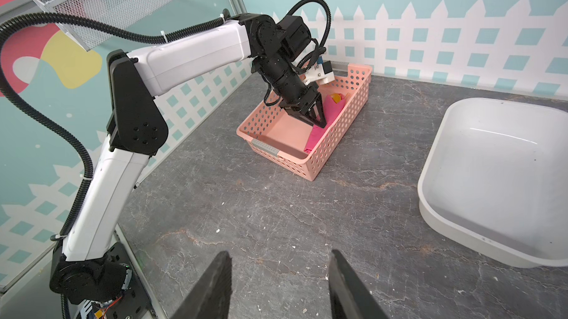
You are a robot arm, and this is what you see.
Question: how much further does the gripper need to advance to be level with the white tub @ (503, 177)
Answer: 21.7 centimetres.

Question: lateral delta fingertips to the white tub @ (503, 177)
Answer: Right: 36.9 centimetres.

